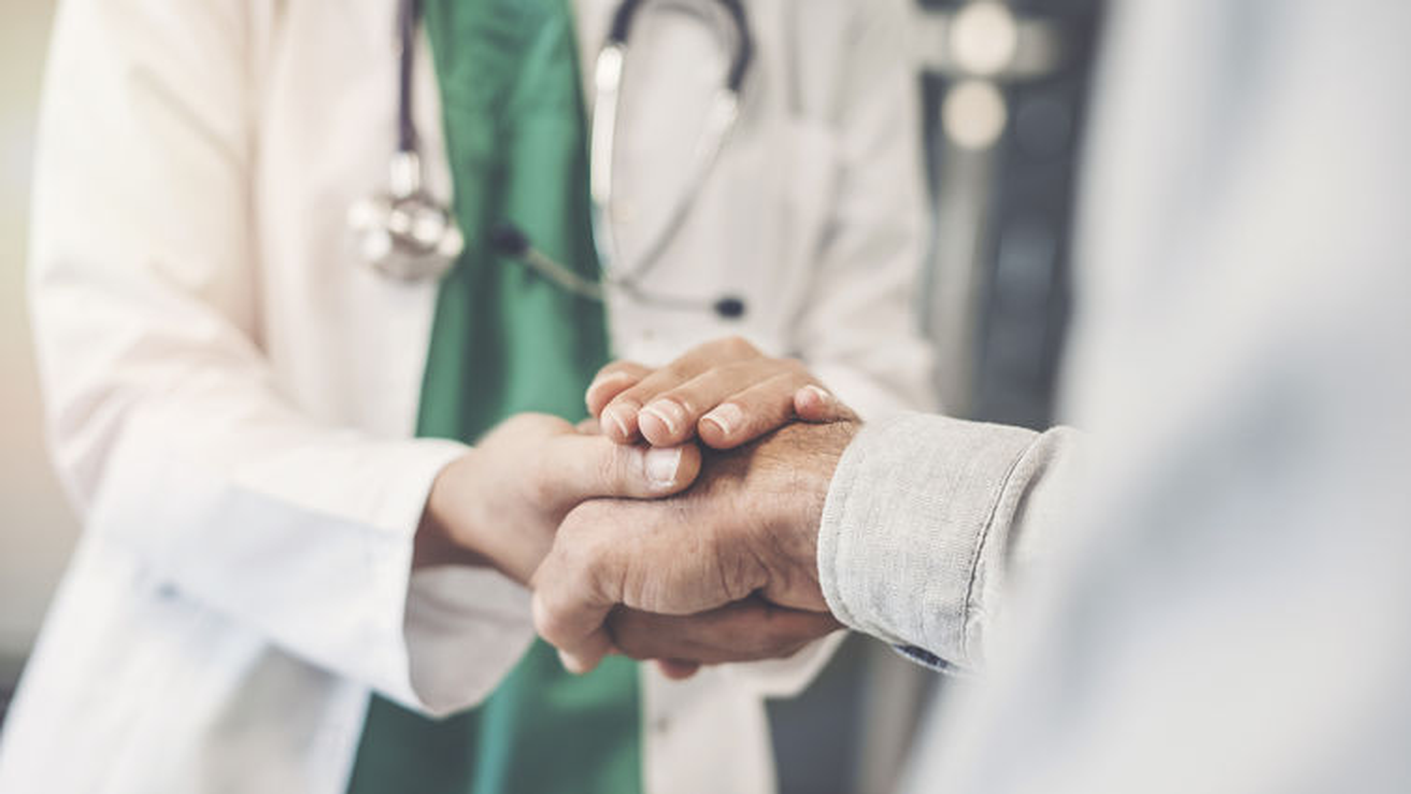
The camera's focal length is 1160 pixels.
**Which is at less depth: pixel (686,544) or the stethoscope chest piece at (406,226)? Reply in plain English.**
Between pixel (686,544) and the stethoscope chest piece at (406,226), the one that comes first in depth is pixel (686,544).

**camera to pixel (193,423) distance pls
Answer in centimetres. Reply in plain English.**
Pixel (193,423) lies at roughly 64.8 centimetres from the camera.

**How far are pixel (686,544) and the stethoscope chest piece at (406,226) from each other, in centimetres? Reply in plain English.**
Between pixel (686,544) and the stethoscope chest piece at (406,226), the distance is 25.3 centimetres.

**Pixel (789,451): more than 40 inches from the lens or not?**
Nope

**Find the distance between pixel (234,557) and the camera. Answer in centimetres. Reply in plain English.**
Pixel (234,557) is at a depth of 63.7 centimetres.

